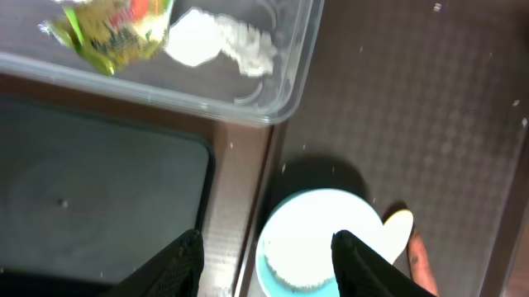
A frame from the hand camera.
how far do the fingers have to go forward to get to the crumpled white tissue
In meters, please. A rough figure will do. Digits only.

0.18

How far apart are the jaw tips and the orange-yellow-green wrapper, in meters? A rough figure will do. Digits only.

0.19

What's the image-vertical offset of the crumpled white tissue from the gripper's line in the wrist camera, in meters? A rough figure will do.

0.05 up

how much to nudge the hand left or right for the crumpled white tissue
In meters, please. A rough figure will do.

0.04 left

